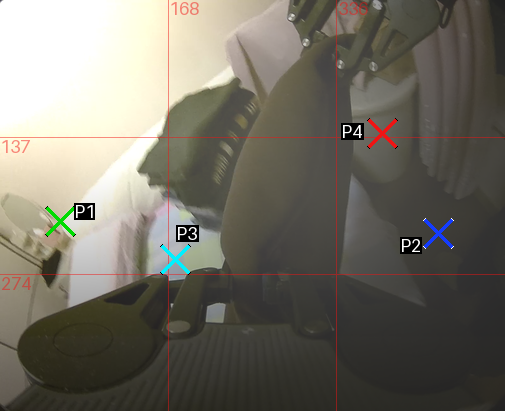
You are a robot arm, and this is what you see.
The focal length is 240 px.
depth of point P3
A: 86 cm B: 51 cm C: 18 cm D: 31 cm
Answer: A
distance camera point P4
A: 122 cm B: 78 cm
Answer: B
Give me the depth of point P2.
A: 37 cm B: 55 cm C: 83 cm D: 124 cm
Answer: C
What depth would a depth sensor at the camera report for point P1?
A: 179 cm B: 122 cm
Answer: B
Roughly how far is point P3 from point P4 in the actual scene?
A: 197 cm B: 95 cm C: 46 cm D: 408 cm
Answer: B
